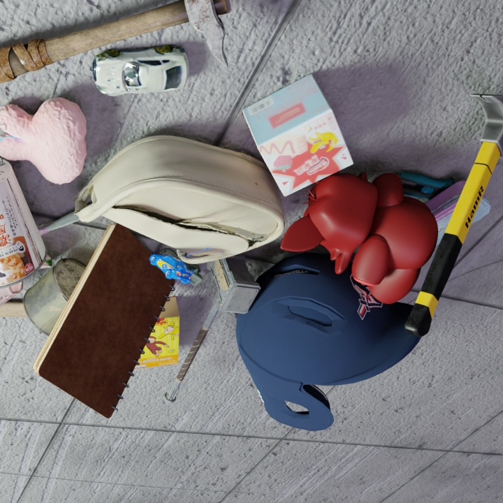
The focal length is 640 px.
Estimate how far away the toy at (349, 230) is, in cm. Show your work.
Edge pixels: (310, 190), (430, 256)
Physical span parallel to the image plane: about 17.8 cm
Apparent span = sqrt((430 - 310)^2 + (256 - 190)^2) = 137 px
Depth = focal length * physical span / apparent span = 640 * 17.8 / 137 = 83.2 cm
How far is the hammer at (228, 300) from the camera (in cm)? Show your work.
Edge pixels: (223, 259), (173, 401)
Physical span parallel to the image plane: about 23.1 cm
Apparent span = sqrt((223 - 173)^2 + (401 - 259)^2) = 151 px
Depth = focal length * physical span / apparent span = 640 * 23.1 / 151 = 97.9 cm
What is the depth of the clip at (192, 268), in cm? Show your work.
Edge pixels: (162, 248), (200, 282)
Physical span parallel to the image plane: about 7.5 cm
Apparent span = sqrt((200 - 162)^2 + (282 - 248)^2) = 51 px
Depth = focal length * physical span / apparent span = 640 * 7.5 / 51 = 94.1 cm
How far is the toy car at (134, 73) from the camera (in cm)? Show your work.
Edge pixels: (92, 74), (188, 67)
Physical span parallel to the image plane: about 10.5 cm
Apparent span = sqrt((188 - 92)^2 + (74 - 67)^2) = 96 px
Depth = focal length * physical span / apparent span = 640 * 10.5 / 96 = 70.0 cm
